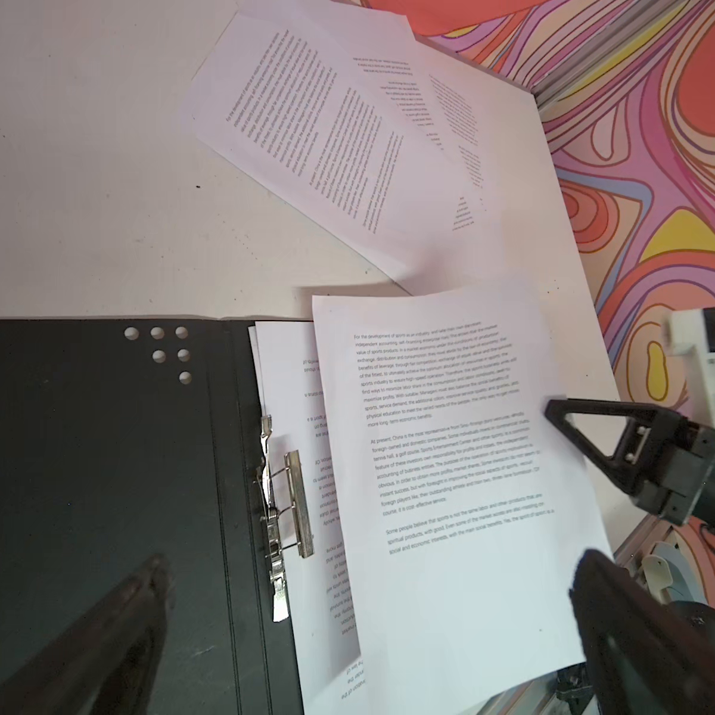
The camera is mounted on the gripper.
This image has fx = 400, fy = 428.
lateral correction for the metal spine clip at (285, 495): left
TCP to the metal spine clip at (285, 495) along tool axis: 6 inches
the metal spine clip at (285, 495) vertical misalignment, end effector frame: down: 5 inches
